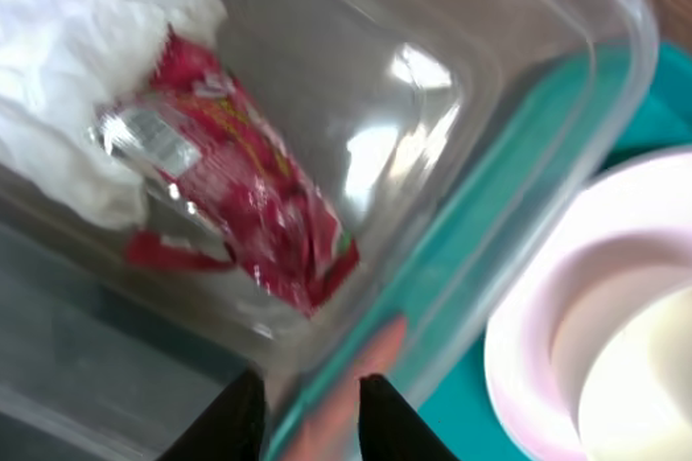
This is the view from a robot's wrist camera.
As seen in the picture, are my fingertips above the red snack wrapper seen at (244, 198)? No.
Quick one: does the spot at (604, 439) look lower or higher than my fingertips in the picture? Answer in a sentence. The spot at (604, 439) is lower in the picture.
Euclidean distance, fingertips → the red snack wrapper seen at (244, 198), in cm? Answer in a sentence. From the fingertips, the distance to the red snack wrapper seen at (244, 198) comes to 11.2 cm.
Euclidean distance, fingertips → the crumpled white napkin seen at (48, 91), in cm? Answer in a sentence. From the fingertips, the distance to the crumpled white napkin seen at (48, 91) comes to 15.8 cm.
